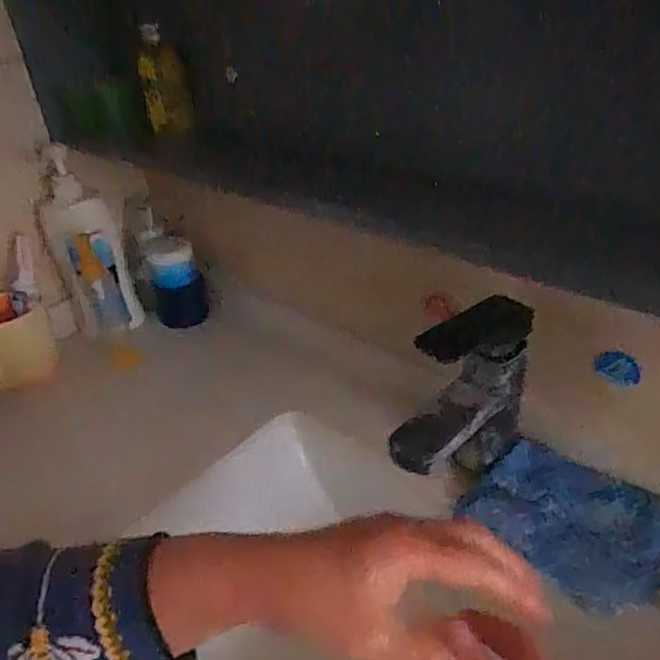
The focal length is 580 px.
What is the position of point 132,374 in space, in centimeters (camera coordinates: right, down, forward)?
(-27.2, 6.1, 79.2)

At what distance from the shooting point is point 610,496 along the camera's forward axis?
1.682ft

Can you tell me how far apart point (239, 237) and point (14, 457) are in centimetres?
39.7

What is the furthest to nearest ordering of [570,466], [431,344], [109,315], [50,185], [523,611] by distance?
1. [109,315]
2. [50,185]
3. [570,466]
4. [431,344]
5. [523,611]

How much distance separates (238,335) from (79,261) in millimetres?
229

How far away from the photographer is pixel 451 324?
473 millimetres

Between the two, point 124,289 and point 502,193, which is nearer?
point 502,193

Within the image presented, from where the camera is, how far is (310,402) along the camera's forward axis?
0.839m

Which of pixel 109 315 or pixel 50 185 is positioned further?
pixel 109 315

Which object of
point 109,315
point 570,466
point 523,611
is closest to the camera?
point 523,611

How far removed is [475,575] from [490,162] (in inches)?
7.70

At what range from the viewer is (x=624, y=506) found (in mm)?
504

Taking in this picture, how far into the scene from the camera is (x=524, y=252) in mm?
348

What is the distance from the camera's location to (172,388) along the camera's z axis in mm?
816

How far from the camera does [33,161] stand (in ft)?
2.074

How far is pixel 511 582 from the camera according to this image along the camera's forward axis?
0.283m

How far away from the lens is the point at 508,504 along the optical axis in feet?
1.697

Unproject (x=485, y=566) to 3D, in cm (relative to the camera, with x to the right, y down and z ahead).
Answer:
(7.7, 11.7, 28.4)

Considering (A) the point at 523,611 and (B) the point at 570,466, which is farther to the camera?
(B) the point at 570,466

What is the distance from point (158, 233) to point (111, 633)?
52.8 centimetres

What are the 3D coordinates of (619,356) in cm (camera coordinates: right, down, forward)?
(24.9, 2.3, 49.5)

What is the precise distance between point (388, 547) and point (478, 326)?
229 mm

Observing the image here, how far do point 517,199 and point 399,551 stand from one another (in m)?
0.190
